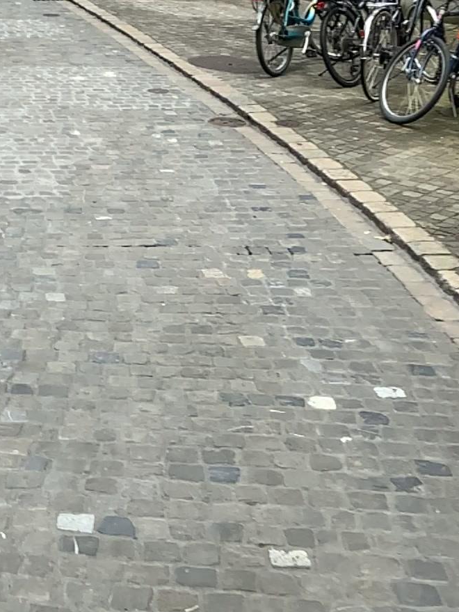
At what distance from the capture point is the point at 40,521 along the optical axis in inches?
112

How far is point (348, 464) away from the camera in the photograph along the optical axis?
333 centimetres

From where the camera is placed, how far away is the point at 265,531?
2924mm

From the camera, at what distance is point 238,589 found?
2.67 meters

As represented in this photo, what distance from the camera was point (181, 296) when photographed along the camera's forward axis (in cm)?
450

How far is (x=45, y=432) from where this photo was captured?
3.33m

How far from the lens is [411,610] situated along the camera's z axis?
266cm

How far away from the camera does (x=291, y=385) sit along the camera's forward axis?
3.82 metres

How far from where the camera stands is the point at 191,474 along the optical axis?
3.18m
